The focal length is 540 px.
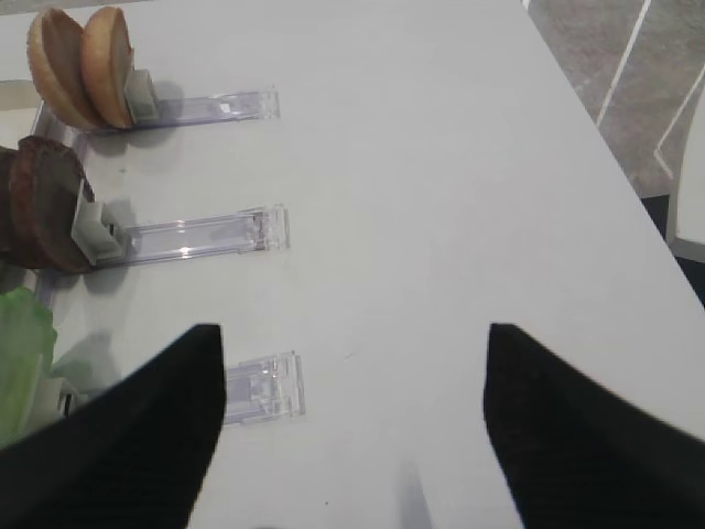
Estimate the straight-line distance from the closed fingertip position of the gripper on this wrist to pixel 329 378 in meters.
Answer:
0.19

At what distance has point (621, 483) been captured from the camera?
6.7 centimetres

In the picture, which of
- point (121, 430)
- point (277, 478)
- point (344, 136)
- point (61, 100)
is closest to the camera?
point (121, 430)

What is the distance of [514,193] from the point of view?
1.300ft

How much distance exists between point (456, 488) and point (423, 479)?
17mm

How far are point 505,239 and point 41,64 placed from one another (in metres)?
0.32

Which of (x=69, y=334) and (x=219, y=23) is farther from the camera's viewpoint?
(x=219, y=23)

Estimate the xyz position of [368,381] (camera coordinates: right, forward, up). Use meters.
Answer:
(0.007, 0.306, -0.076)

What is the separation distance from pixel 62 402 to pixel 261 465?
10.1 cm

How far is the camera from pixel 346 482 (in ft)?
0.91

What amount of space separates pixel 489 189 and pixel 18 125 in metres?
0.36

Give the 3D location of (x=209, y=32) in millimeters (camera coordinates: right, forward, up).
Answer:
(-136, 504, 201)

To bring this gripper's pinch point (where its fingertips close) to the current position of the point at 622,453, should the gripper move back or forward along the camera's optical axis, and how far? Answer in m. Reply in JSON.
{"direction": "back", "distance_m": 0.053}

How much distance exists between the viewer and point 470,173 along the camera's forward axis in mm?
407

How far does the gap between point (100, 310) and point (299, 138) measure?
7.59 inches

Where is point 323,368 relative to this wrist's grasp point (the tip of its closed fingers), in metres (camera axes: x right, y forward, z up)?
(-0.018, 0.187, -0.044)

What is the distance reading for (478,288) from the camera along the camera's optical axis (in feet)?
1.13

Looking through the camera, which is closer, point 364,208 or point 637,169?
point 364,208

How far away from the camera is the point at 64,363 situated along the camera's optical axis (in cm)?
30.7

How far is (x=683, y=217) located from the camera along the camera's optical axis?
0.46 m

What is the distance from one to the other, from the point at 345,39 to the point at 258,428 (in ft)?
1.19

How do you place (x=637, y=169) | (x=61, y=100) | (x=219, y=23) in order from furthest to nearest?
(x=637, y=169) > (x=219, y=23) > (x=61, y=100)

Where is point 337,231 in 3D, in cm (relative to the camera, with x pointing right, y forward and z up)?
(-1.2, 36.9, 1.1)

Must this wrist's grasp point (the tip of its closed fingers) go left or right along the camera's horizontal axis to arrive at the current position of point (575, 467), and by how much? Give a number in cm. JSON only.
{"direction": "right", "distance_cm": 3.3}

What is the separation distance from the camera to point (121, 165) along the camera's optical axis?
39.8 centimetres

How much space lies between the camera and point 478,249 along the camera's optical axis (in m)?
0.36

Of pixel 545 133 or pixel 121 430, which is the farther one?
pixel 545 133
